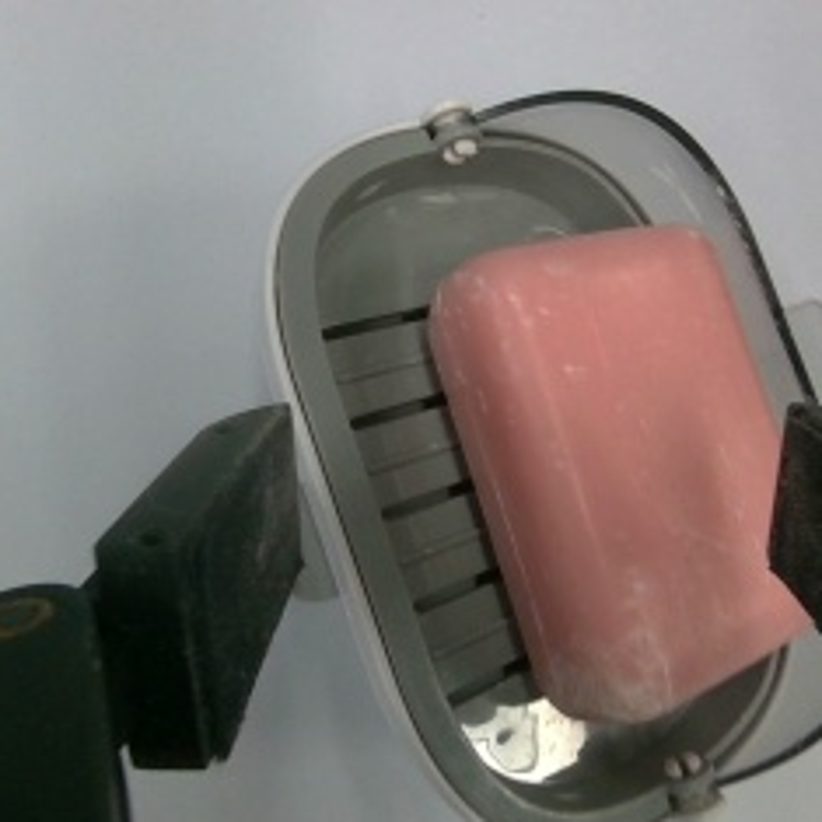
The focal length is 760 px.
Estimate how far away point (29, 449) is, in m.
0.176
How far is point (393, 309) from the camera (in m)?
0.131
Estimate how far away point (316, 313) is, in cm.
12.0
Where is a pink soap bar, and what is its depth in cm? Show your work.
Position in the image: (617, 424)
Opposite edges: (558, 243), (700, 690)
Size in pixels = sqrt((700 - 558)^2 + (690 - 243)^2) = 469 px
Actual size: about 7.3 cm
Depth = focal length * actual size / size in pixels = 760 * 7.3 / 469 = 11.8 cm
